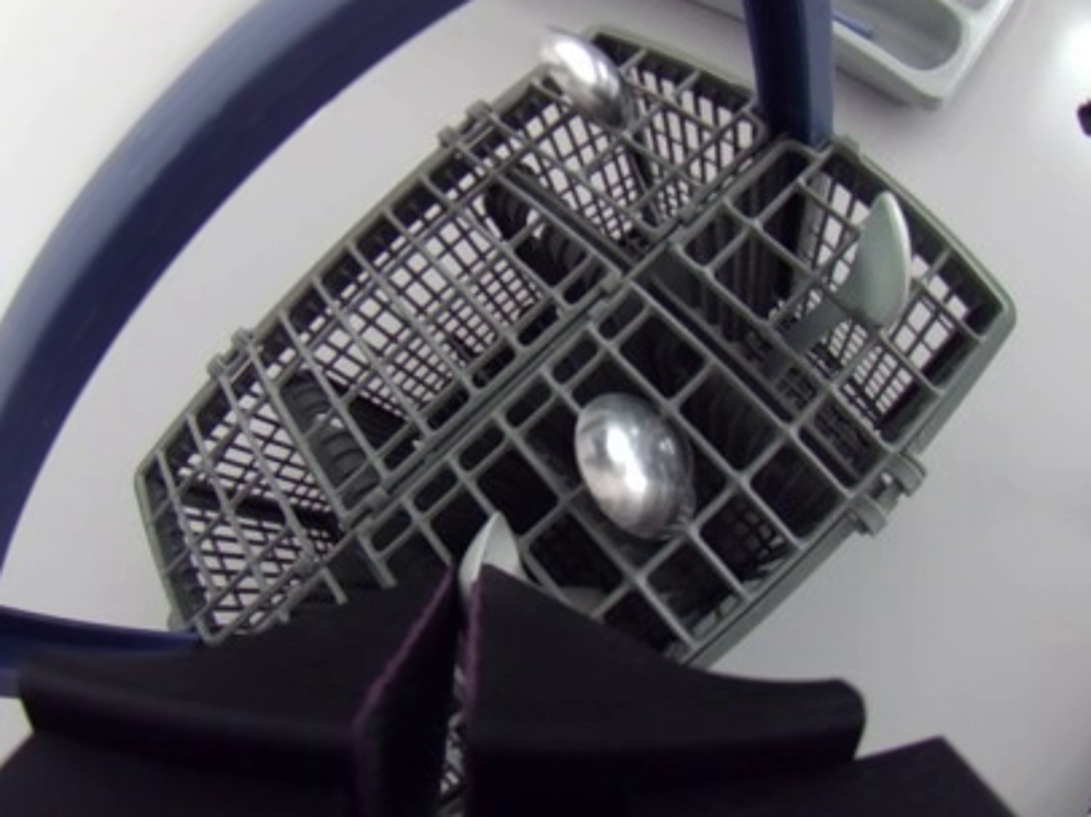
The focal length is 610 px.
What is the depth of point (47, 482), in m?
0.402
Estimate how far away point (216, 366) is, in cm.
17.2
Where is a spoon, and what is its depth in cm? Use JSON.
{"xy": [630, 450], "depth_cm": 10.7}
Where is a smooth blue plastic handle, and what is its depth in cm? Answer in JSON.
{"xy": [326, 25], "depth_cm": 4.5}
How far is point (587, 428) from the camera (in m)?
0.111
